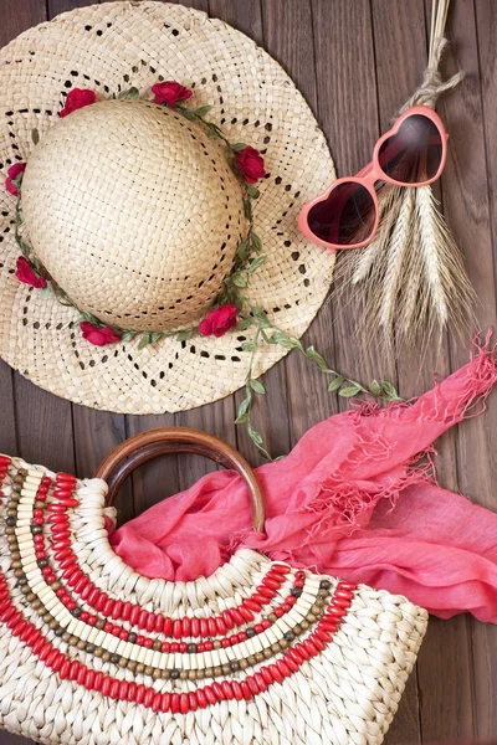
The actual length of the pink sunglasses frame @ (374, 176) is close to 6 in.
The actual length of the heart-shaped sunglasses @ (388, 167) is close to 6 in.
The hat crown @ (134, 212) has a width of 7 in.
